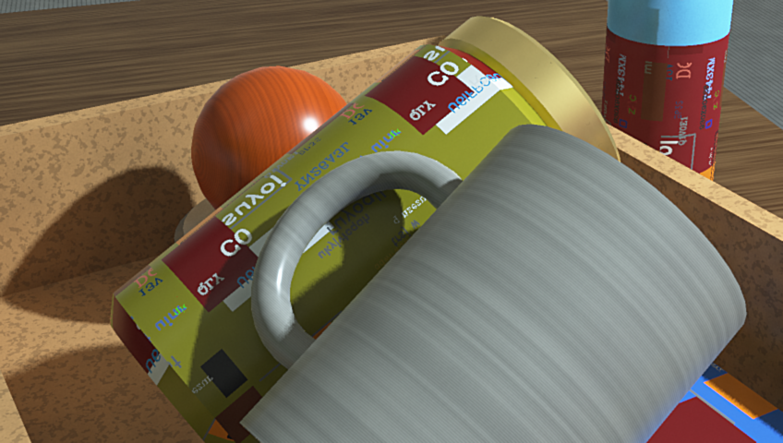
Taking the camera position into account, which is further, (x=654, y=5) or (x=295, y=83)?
(x=654, y=5)

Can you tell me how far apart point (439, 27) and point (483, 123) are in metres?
0.51

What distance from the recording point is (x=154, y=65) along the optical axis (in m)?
0.76

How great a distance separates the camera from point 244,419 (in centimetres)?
25.9

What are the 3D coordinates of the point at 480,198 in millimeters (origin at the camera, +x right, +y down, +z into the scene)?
(20, -5, 259)

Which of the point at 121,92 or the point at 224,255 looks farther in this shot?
the point at 121,92

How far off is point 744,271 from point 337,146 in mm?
161

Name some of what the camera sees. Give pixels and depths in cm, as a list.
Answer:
- mug (499,305): 24.1 cm

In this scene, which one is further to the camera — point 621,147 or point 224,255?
point 621,147

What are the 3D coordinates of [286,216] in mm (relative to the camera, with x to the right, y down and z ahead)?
(-27, -1, 301)

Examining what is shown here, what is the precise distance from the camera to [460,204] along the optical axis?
0.26m

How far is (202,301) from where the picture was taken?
0.30 meters

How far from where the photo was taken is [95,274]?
1.700 feet

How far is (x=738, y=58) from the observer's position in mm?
2976

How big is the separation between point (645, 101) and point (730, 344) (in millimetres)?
128

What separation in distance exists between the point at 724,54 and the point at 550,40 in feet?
0.94

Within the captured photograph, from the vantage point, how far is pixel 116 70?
75.5 centimetres

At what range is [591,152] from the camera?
253 mm
